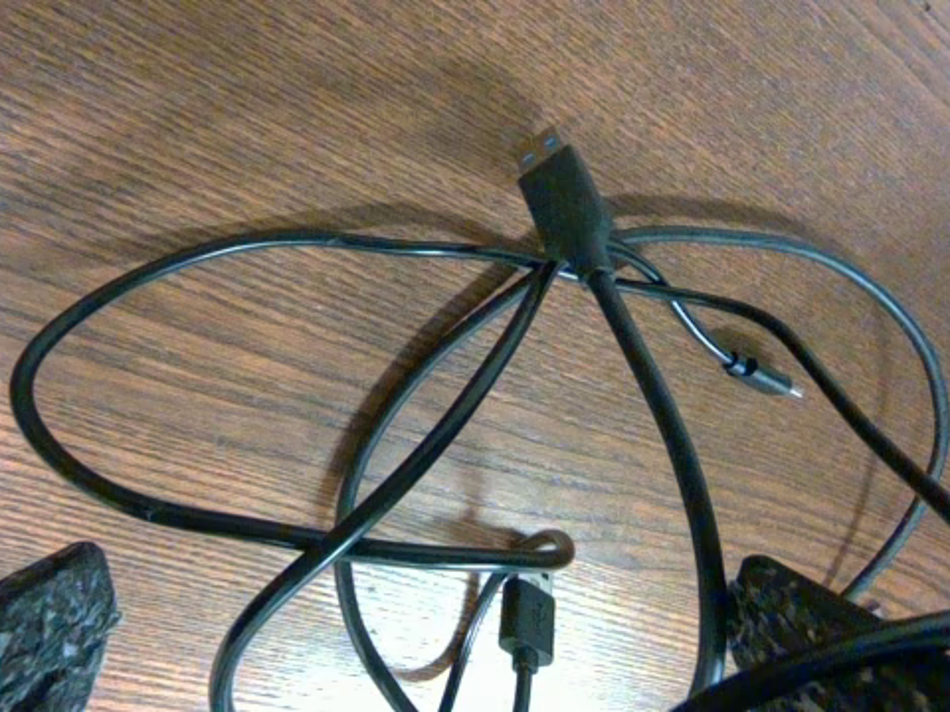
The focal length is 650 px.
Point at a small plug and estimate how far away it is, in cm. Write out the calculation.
Location: (527, 623)
Edges: (526, 574), (526, 667)
Apparent span = 667 - 574 = 93 px
True span ≈ 2.5 cm
Depth = focal length × true span / apparent span = 650 × 2.5 / 93 = 17.5 cm
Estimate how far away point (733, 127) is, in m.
0.179
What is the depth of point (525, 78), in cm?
15.4
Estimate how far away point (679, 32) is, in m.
0.168
